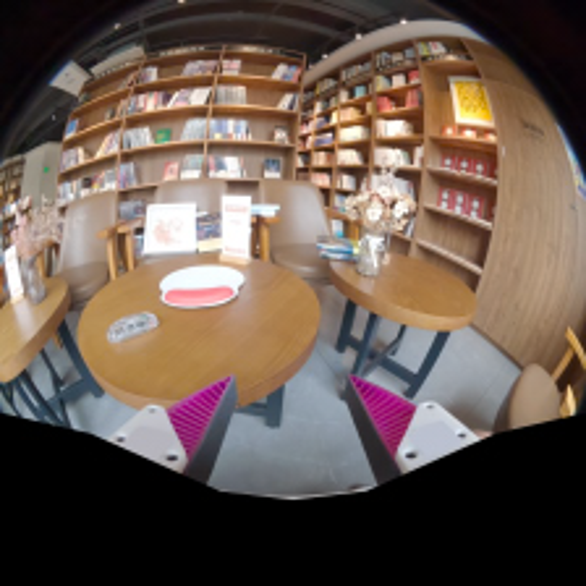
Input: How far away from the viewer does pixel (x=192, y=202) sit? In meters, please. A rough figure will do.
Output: 1.16m
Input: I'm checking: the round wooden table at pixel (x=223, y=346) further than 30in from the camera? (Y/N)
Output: N
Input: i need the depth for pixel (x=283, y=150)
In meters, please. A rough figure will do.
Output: 2.21m
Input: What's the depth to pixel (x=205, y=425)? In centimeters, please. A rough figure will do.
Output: 9cm
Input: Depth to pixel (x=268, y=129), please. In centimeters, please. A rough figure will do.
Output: 202cm
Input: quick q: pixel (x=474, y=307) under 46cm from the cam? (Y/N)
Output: N
